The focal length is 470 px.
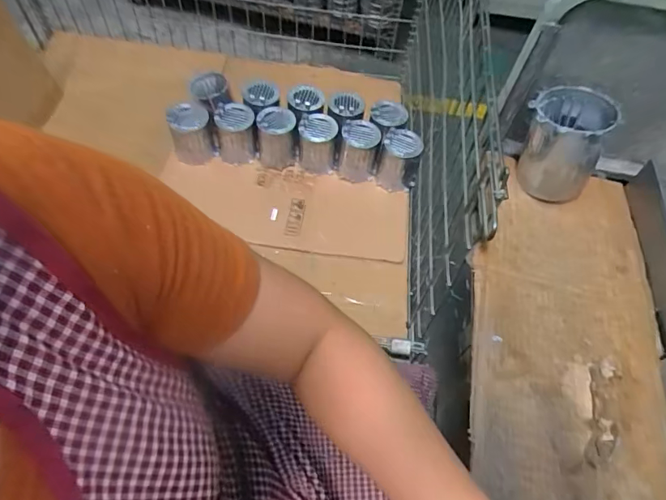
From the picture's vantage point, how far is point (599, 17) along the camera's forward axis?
1.611 feet

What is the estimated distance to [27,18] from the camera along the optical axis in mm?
1418

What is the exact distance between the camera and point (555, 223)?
58.3 centimetres

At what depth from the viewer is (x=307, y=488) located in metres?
0.524

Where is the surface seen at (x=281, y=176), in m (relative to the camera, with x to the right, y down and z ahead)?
(-0.120, -0.173, 1.085)

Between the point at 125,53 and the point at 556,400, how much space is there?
1.510m

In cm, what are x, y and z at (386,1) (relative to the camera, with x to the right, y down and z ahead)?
(18.2, -83.8, 155.6)

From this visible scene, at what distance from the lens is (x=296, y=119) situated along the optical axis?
1.018 meters

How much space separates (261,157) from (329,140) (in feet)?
0.622

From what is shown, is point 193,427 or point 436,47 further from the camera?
point 436,47

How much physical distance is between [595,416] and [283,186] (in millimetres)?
784

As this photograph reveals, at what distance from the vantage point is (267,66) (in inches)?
59.33

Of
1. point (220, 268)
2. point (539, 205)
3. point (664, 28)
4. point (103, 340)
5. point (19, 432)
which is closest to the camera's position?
point (19, 432)

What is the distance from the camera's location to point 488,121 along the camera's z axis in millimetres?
617

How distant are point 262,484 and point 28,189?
15.29 inches

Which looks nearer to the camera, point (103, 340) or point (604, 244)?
point (103, 340)

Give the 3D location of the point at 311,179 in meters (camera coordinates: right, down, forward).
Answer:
(-0.050, -0.167, 1.096)

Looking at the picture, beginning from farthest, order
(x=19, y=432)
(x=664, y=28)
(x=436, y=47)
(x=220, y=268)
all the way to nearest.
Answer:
(x=436, y=47), (x=664, y=28), (x=220, y=268), (x=19, y=432)

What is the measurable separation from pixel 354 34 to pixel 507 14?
76.6cm

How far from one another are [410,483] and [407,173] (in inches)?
31.88

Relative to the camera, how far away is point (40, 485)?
0.684ft

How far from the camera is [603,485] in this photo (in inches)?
16.84
